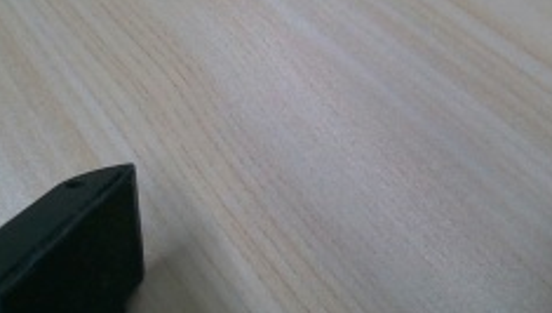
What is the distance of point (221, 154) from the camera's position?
111 mm

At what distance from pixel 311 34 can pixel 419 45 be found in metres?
0.026

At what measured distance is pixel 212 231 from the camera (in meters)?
0.104

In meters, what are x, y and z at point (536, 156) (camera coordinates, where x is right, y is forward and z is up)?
(0.056, 0.104, 0.000)

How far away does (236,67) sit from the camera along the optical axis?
122mm

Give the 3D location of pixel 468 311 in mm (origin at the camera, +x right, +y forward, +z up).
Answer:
(36, 92, -29)

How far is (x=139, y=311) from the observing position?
0.098m

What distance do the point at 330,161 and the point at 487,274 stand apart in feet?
0.126

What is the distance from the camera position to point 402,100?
113 millimetres

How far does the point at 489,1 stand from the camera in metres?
0.124

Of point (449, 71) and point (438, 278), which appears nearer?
point (438, 278)

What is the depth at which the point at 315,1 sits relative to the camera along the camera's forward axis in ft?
0.423

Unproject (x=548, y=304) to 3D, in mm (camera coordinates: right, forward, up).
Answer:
(51, 91, -28)

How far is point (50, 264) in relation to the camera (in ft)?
0.210

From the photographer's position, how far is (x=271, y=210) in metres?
0.104

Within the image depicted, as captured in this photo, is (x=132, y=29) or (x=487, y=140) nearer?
(x=487, y=140)

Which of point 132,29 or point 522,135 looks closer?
point 522,135

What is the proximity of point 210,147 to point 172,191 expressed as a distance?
0.49 inches

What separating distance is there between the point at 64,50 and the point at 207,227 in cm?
6.0

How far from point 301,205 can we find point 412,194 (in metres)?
0.023
